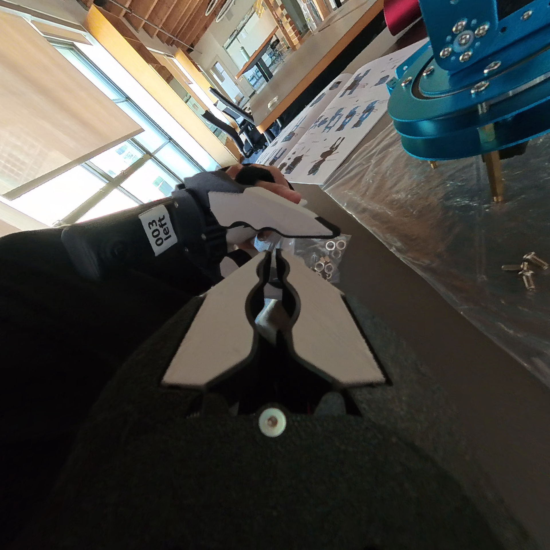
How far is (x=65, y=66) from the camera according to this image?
99.21 inches

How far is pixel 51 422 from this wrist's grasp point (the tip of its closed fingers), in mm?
225

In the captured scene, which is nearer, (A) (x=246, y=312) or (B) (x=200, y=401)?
(B) (x=200, y=401)

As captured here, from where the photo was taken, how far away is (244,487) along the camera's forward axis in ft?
0.14

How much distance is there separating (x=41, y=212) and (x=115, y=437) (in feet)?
7.79

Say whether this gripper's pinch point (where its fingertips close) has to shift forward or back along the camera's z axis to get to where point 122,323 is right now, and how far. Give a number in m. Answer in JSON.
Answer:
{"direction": "forward", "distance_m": 0.114}

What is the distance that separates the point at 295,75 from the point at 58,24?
3.85 m

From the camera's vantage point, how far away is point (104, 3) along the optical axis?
142.89 inches

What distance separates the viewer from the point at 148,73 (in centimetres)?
366.1

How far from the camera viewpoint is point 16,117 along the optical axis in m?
1.69

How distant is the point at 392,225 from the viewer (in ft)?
0.66

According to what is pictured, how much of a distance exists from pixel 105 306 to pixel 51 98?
119.10 inches

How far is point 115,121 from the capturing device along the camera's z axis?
2699mm

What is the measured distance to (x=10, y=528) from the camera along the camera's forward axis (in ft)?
0.47

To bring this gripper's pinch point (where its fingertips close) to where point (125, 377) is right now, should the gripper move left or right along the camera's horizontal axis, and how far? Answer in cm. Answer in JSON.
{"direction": "left", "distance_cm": 4.2}

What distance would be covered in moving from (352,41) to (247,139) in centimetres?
199.7

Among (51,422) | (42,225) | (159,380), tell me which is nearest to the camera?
(159,380)

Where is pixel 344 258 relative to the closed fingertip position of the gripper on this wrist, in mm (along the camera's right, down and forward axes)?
(66, 0, 65)

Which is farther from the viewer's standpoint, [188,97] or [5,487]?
[188,97]

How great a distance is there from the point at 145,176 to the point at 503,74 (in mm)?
3628

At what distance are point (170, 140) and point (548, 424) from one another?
5.28 meters

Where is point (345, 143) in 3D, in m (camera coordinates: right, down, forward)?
(0.105, -0.198, 0.347)

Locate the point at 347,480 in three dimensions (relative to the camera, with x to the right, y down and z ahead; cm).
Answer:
(1.4, 3.8, 4.3)

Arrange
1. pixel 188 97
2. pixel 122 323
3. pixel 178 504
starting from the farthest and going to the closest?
pixel 188 97, pixel 122 323, pixel 178 504

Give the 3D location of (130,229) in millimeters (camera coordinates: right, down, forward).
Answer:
(-112, -35, 180)

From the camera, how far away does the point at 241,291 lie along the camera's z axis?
9.7cm

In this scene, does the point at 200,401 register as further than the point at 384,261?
No
